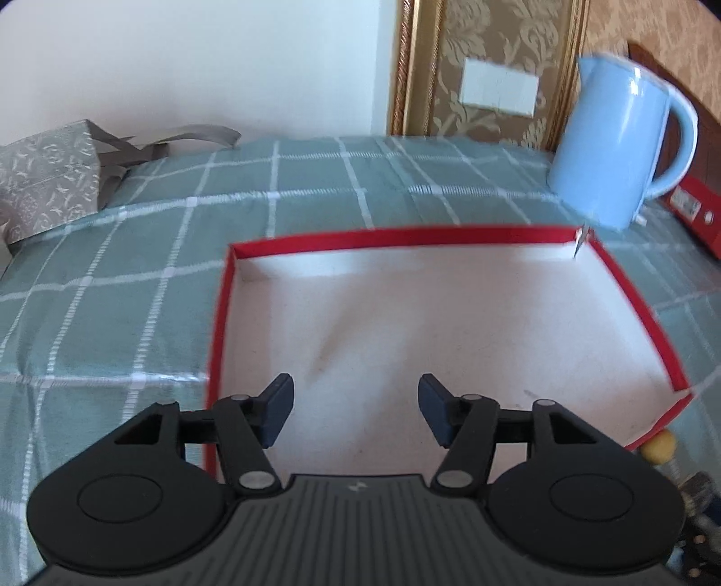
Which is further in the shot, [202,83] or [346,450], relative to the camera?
[202,83]

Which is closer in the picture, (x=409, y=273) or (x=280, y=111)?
(x=409, y=273)

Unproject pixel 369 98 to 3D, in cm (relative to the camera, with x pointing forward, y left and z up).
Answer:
(58.0, -2.6, 39.9)

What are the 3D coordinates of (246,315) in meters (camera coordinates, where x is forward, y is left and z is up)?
(0.223, 0.075, -0.010)

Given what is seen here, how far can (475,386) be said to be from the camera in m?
0.195

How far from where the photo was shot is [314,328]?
0.219 m

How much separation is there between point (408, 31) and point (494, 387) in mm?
534

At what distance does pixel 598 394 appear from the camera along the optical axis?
19.0 cm

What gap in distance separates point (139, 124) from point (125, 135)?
4.2cm

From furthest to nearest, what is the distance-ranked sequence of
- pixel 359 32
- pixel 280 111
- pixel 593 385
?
pixel 280 111 > pixel 359 32 > pixel 593 385

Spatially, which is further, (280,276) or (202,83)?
(202,83)

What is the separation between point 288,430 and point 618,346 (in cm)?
26.5

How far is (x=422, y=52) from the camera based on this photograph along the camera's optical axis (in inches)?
17.55

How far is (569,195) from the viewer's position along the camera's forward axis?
15.19 inches

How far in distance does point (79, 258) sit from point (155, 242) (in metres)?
0.097

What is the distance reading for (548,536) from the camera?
0.039m

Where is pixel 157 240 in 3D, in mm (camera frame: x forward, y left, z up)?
(282, 193, 58)

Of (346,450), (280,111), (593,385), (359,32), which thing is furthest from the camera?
(280,111)

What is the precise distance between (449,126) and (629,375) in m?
0.532

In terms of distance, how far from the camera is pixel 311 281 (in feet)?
0.813

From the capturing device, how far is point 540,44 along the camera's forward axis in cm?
44.2

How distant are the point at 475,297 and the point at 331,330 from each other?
4.35 inches

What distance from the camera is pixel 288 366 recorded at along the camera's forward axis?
0.199 m
